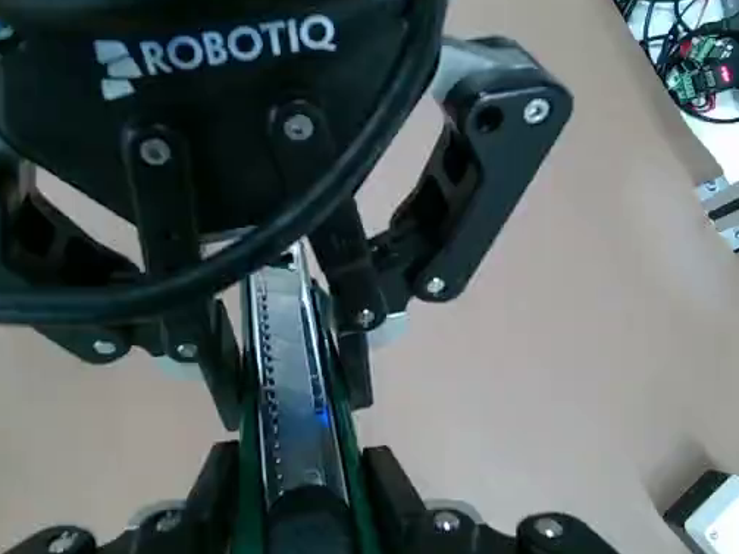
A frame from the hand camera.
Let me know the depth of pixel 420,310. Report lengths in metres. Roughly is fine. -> Estimated at 0.59 metres.
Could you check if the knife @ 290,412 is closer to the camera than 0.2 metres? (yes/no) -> yes
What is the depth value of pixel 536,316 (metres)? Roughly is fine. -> About 0.59 metres from the camera.
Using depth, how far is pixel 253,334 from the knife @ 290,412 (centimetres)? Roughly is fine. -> Approximately 3 centimetres.
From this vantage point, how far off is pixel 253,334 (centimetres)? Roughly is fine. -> Looks like 16 centimetres.
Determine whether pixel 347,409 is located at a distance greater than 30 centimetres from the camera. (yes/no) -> no
